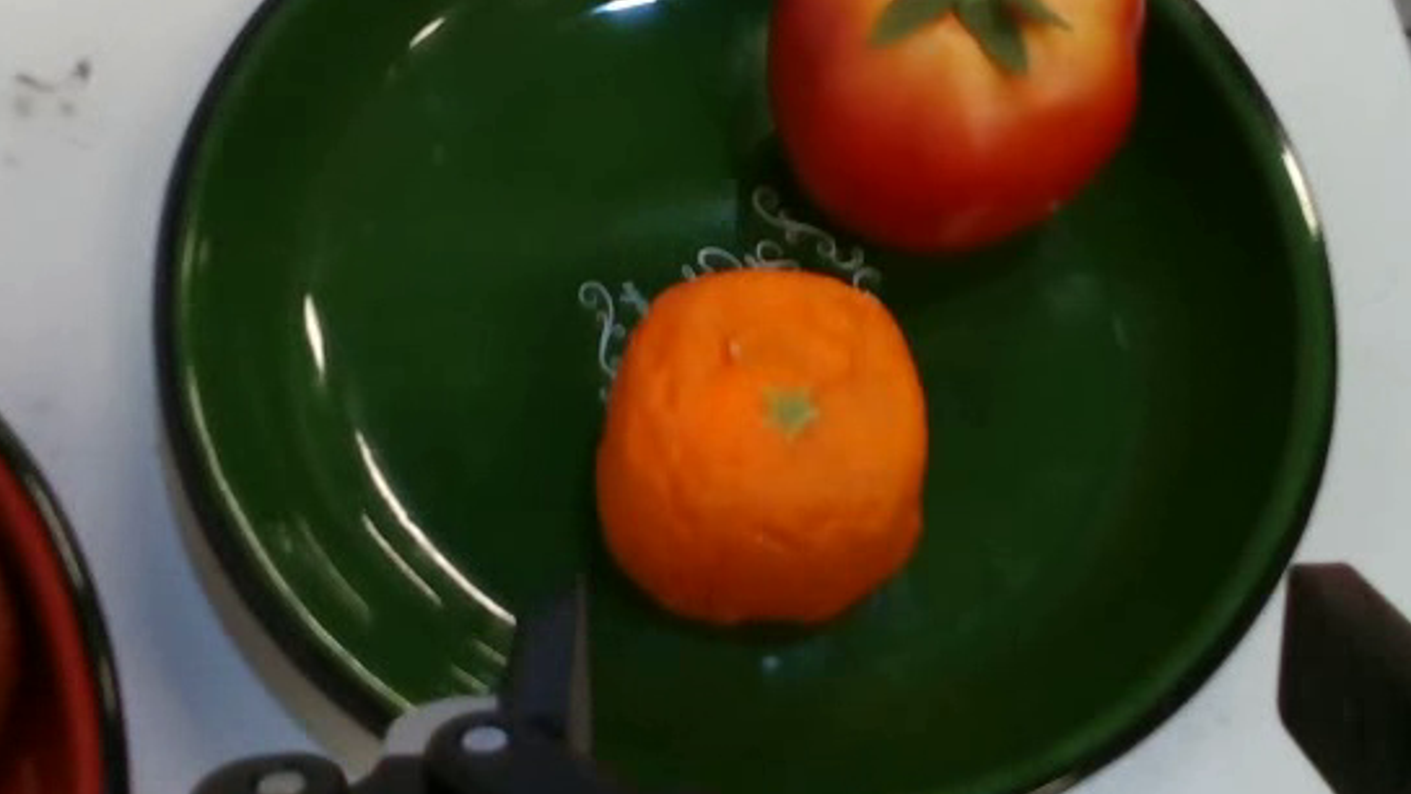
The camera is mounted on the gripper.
Tell me the width of the orange in the real world. I need it in cm.
It measures about 5.8 centimeters.
distance from camera to the orange (cm)?
I'd say 26.7 centimeters.
ok so the tomato and the green plate, which one is further away from the camera in this shot
It would be the green plate.
